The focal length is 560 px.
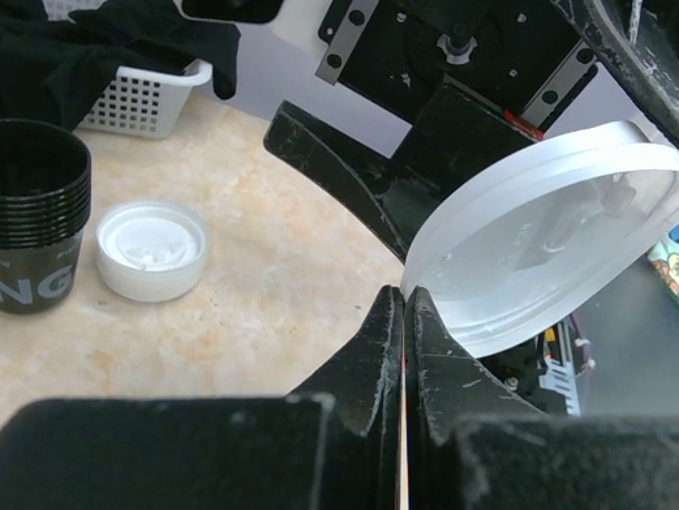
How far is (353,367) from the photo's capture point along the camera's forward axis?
94mm

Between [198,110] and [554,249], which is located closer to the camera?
[554,249]

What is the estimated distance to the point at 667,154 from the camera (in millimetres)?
117

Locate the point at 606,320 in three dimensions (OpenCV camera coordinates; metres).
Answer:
(0.334, 0.082, 0.673)

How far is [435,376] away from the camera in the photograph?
0.09 m

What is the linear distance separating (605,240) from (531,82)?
9.2cm

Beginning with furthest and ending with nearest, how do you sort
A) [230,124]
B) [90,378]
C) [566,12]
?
[230,124]
[90,378]
[566,12]

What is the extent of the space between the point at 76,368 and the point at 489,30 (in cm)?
40.3

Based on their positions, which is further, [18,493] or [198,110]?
[198,110]

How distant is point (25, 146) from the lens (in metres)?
0.45

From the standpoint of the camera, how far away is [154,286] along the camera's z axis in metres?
0.51

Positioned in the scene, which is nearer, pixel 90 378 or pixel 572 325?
pixel 90 378

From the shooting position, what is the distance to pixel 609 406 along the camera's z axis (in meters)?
0.57

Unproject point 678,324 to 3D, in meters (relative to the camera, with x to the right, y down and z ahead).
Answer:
(0.453, 0.093, 0.707)

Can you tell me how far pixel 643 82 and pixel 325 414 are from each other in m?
0.13

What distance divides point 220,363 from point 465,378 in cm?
43.5

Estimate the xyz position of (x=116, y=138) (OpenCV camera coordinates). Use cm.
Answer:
(-25.4, -13.4, 67.3)

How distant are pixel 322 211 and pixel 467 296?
53.4cm

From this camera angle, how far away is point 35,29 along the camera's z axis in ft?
2.21

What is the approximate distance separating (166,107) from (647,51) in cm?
58.1

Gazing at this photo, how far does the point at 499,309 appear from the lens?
16.1cm

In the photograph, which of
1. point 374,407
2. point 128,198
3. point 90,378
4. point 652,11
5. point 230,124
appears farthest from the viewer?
point 230,124

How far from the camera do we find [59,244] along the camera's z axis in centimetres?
43.1
